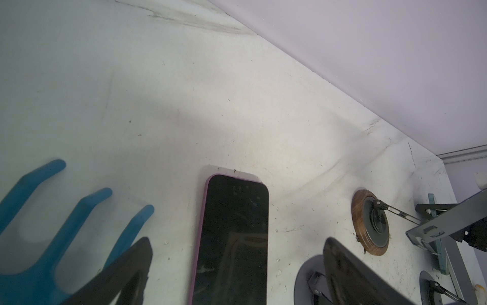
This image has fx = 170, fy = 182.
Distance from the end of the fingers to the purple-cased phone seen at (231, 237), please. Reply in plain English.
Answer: It measures 6.6 centimeters.
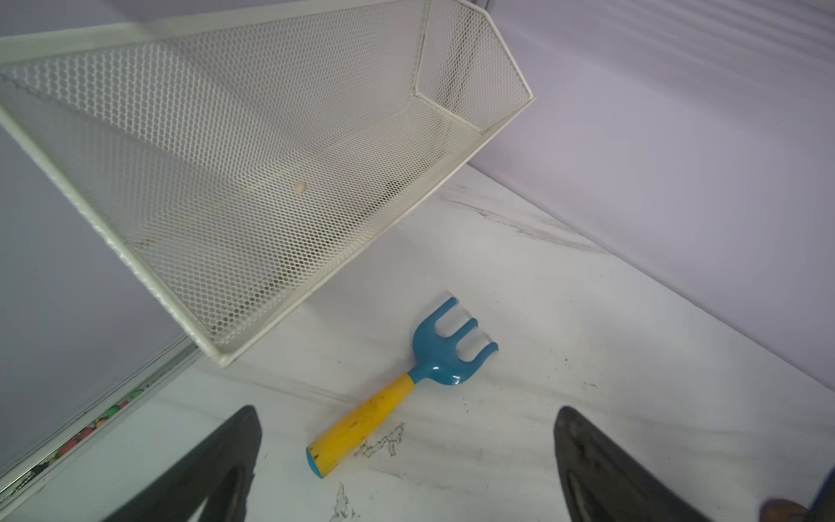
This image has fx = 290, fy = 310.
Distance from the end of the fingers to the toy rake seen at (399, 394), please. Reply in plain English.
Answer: It measures 18.2 centimeters.
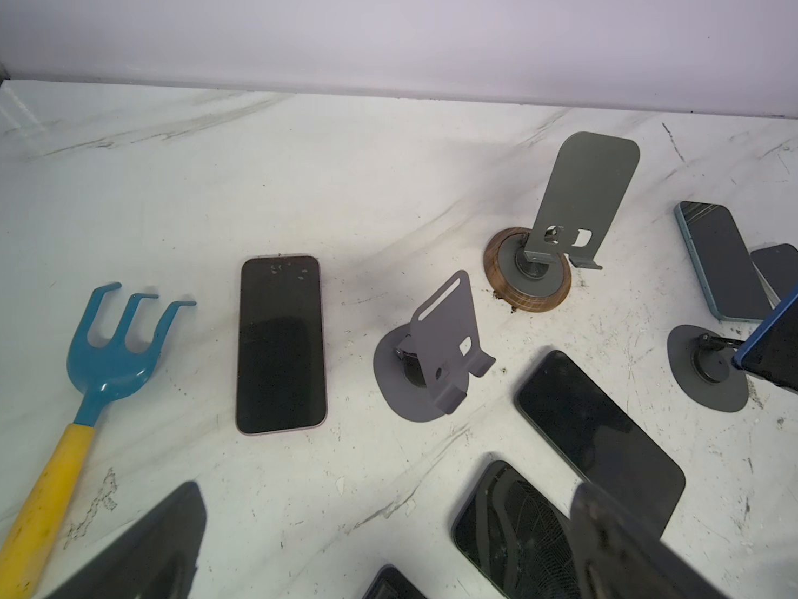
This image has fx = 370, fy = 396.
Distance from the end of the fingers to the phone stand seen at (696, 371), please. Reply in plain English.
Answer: It measures 40.4 centimeters.
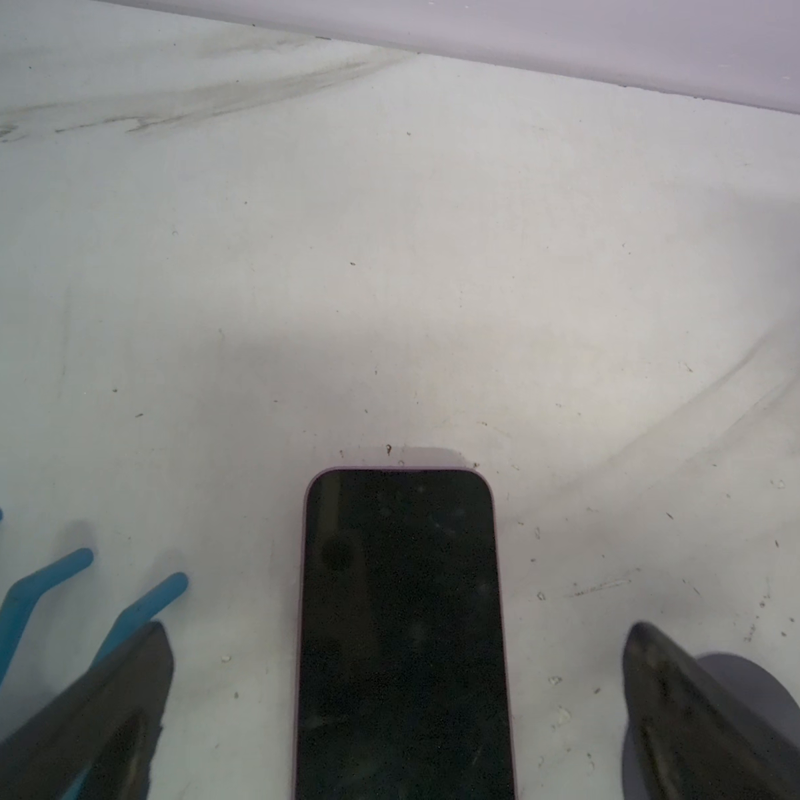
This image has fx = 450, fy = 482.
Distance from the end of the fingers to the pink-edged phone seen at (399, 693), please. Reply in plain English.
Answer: It measures 6.8 centimeters.
